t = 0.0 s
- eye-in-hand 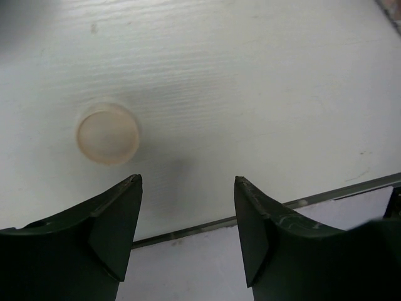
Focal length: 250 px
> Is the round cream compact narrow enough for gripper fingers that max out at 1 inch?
Nope.
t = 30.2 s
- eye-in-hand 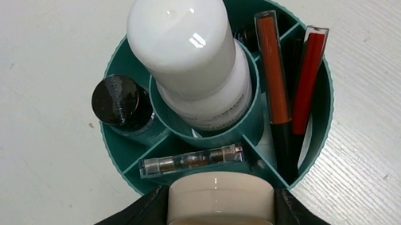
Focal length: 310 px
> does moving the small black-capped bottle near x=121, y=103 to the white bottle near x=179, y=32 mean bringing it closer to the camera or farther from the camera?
Closer.
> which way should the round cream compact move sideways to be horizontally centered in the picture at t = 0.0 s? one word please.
Right.
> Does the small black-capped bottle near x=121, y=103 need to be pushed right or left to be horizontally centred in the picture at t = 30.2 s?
Right.
